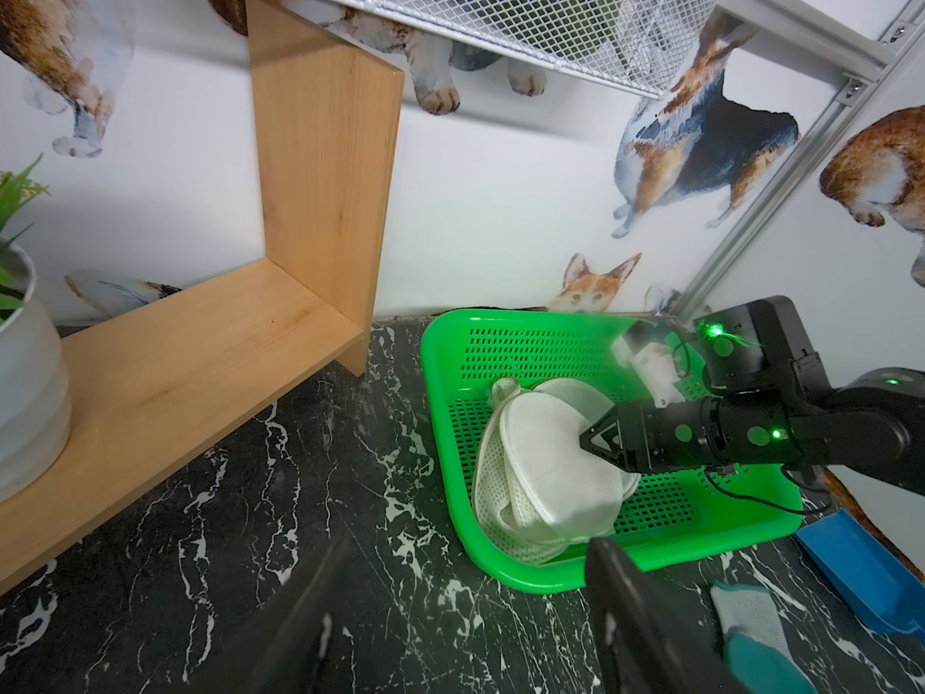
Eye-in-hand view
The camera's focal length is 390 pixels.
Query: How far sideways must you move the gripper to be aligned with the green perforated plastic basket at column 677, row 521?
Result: Right by 9.3 inches.
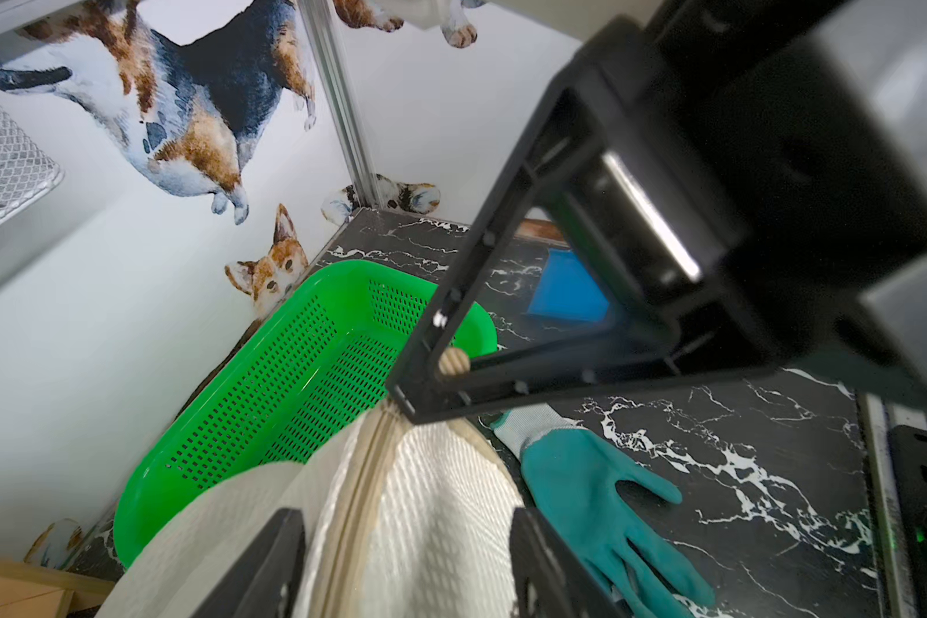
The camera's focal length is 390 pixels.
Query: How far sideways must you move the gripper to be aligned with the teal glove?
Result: Right by 6.7 inches.
